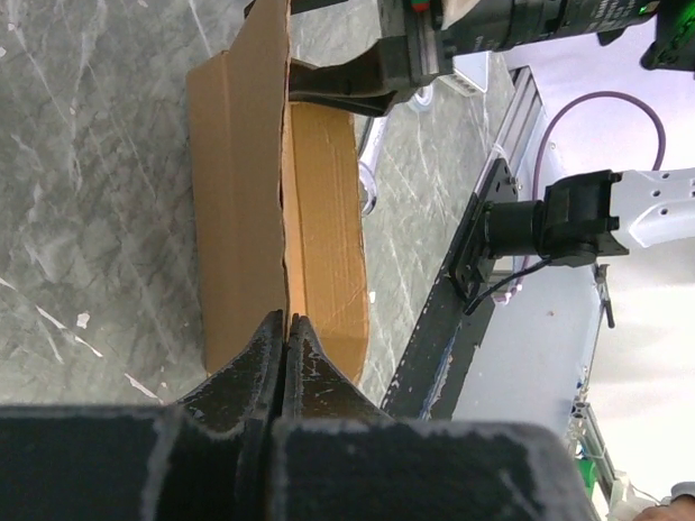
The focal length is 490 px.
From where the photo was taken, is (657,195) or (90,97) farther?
(657,195)

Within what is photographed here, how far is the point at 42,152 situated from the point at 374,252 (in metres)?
0.27

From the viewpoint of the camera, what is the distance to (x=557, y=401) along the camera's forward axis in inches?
31.74

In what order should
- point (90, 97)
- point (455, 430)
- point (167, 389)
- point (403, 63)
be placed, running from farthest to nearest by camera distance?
point (167, 389), point (90, 97), point (403, 63), point (455, 430)

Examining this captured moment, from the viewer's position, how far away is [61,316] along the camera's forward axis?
0.23m

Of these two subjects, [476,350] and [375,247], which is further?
[476,350]

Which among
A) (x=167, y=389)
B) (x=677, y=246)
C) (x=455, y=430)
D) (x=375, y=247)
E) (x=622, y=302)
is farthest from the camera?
(x=622, y=302)

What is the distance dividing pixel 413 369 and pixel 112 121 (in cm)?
34.1

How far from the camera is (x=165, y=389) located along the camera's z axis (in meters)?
0.27

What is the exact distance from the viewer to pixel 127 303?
0.833ft

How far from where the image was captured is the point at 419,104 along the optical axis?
0.48m

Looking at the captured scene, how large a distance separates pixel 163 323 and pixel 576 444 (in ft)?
2.71

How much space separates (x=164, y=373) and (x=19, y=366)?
76 millimetres

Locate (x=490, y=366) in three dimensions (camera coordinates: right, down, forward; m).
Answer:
(0.173, 0.130, 0.604)

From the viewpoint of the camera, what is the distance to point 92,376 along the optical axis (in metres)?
0.24

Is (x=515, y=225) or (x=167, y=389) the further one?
(x=515, y=225)

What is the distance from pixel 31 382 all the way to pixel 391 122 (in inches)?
13.90

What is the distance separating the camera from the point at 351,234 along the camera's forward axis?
301 millimetres

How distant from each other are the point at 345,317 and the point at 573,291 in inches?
27.65

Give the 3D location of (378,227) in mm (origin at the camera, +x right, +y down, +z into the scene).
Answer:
(27, -29, 433)

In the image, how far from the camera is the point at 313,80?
0.27 m

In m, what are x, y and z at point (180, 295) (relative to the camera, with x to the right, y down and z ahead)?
(-0.099, 0.021, 0.279)

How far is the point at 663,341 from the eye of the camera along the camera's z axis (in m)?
1.31
